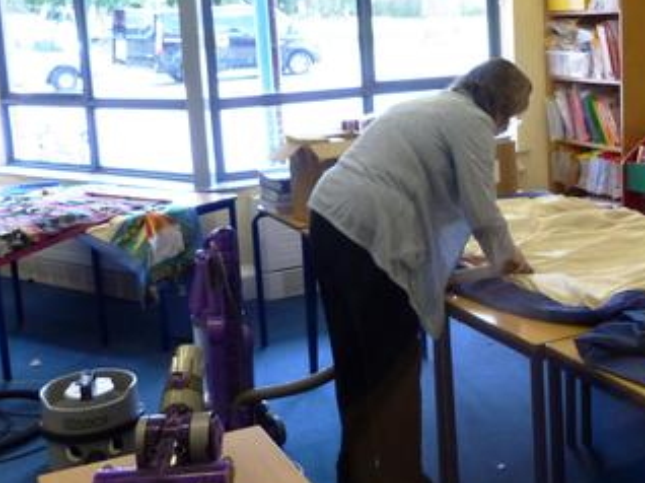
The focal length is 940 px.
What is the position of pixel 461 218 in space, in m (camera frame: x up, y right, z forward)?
(0.07, 0.41, 2.75)

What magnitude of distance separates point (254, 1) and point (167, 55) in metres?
0.59

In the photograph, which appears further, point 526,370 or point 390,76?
point 390,76

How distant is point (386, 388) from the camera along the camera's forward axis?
277cm

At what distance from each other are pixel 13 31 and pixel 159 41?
1.26 meters

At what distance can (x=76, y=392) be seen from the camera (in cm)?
287

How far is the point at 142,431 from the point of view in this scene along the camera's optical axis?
5.41 ft

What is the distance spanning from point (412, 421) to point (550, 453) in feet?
1.54

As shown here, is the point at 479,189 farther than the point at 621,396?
Yes

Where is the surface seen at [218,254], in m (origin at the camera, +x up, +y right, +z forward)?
(-0.04, -0.31, 2.96)

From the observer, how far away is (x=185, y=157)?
5.46 meters

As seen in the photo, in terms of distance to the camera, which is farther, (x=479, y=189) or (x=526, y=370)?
(x=526, y=370)

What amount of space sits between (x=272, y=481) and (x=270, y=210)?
2671mm

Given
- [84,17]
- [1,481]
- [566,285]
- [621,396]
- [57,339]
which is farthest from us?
[84,17]

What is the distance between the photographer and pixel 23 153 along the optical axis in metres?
6.30

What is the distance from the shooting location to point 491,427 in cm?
343

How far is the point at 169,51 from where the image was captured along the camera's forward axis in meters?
5.35

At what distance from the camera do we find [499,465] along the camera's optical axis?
3136 millimetres

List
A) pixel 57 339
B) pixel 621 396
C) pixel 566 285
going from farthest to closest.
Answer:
pixel 57 339 > pixel 566 285 > pixel 621 396

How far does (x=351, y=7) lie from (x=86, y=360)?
2.38 meters

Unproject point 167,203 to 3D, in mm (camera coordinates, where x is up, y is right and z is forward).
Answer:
(173, -688, 4357)

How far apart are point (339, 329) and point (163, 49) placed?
3.10 meters

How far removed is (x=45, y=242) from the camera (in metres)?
4.01
